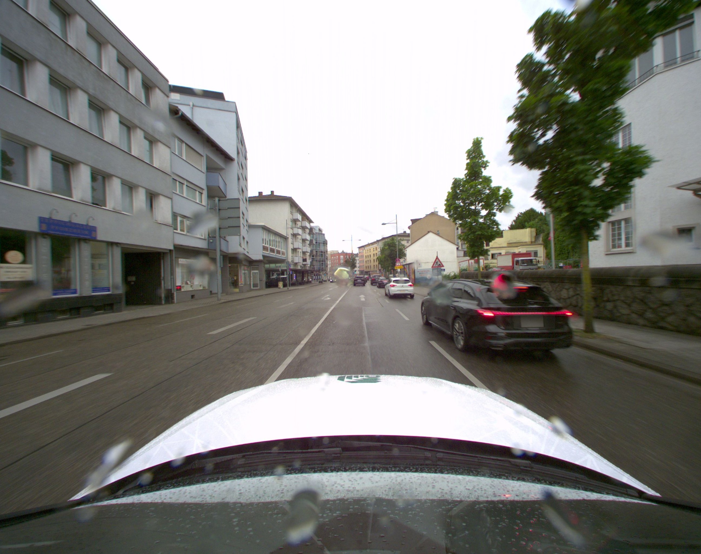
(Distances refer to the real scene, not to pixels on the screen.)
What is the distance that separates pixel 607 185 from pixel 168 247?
830 inches

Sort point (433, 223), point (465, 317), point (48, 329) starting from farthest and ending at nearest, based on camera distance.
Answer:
point (433, 223)
point (48, 329)
point (465, 317)

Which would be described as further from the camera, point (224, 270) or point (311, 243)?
point (311, 243)

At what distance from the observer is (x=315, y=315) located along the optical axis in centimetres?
1020

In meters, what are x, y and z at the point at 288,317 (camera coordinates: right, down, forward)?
(-2.56, 1.57, 10.04)

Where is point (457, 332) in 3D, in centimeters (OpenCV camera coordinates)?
(216, 119, 556)

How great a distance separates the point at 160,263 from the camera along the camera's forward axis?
1742cm

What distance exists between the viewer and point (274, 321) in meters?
9.12

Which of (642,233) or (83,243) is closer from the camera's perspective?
(83,243)

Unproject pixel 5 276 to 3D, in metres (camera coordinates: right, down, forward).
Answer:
(-12.75, 0.04, 9.55)

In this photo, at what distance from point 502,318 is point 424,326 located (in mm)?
3639

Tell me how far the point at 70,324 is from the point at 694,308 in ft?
63.2

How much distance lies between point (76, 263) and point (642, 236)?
1161 inches

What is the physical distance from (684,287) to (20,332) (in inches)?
742

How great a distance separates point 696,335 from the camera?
5.55 metres

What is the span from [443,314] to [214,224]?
20007 mm

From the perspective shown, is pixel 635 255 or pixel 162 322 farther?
pixel 635 255

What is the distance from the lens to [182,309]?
15737 millimetres

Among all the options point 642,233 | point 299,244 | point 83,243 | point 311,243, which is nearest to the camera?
point 83,243

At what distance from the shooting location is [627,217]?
1604 centimetres

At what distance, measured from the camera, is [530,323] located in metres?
4.38

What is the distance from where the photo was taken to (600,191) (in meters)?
5.64

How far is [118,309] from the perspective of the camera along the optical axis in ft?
45.2
